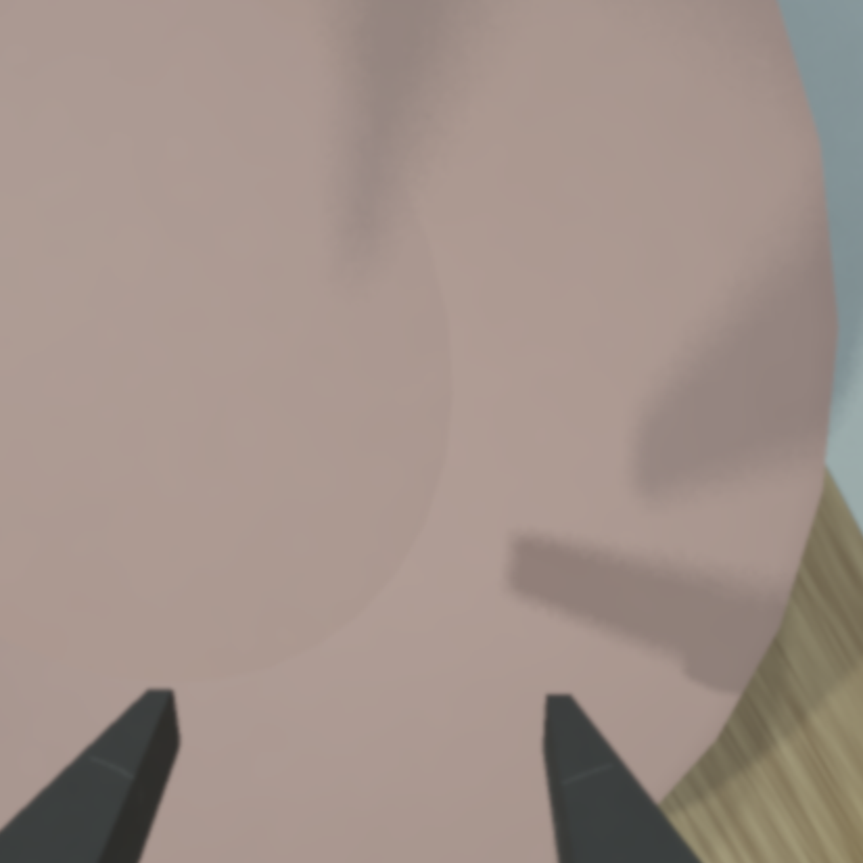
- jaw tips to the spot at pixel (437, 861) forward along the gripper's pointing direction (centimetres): 2
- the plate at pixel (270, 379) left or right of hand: left
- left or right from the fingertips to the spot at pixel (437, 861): right
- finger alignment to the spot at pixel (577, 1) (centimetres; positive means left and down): -3, -8
